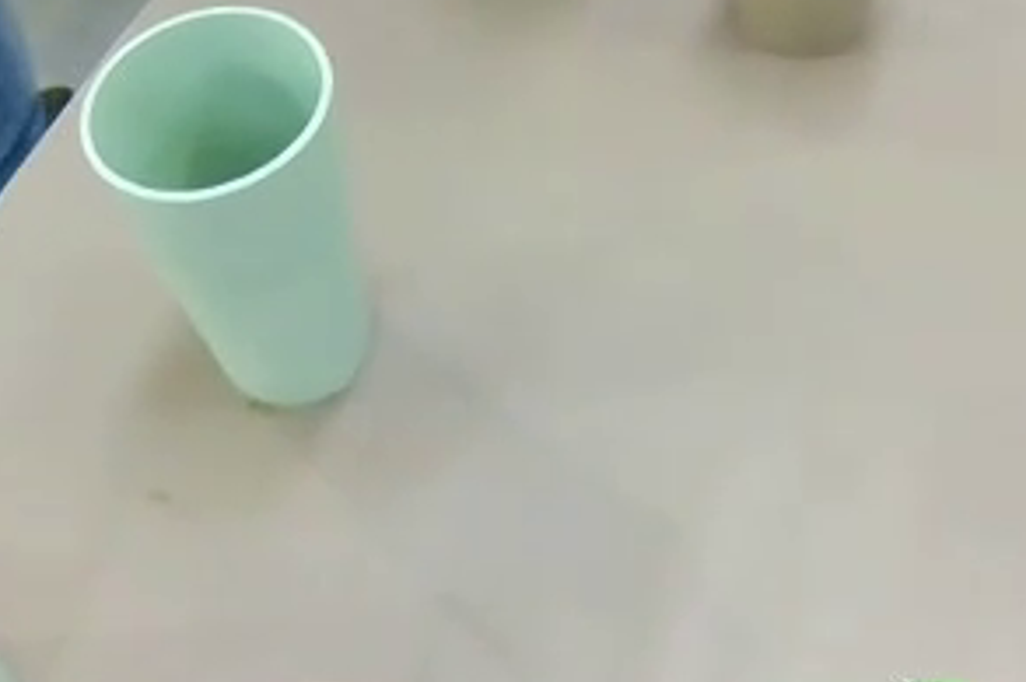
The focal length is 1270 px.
narrower than 2 in, the mint cup at [211, 134]?
Answer: no
Depth reading at the mint cup at [211, 134]? Roughly is fine. Tell me briefly.
Answer: The depth of the mint cup at [211, 134] is 19 in.
